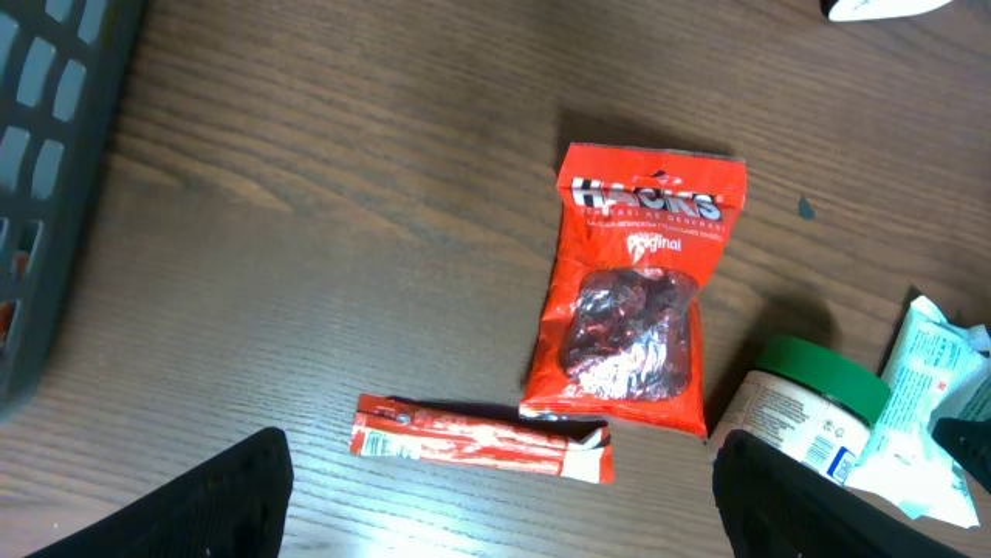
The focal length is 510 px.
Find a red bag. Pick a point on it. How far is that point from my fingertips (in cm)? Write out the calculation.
Where the fingertips would meet: at (494, 457), depth ≈ 9.5 cm
Red bag: at (652, 200), depth ≈ 27.8 cm
Forward = object depth - fingertip depth = 27.8 - 9.5 = 18.3 cm
Right of the fingertips ≈ 8.5 cm
Down from the fingertips ≈ -7.7 cm
Distance = √(forward² + right² + down²) = √(18.3² + 8.5² + (-7.7)²) = 21.6 cm
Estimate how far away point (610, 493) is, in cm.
31.1
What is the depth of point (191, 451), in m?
0.278
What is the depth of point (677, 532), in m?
0.318
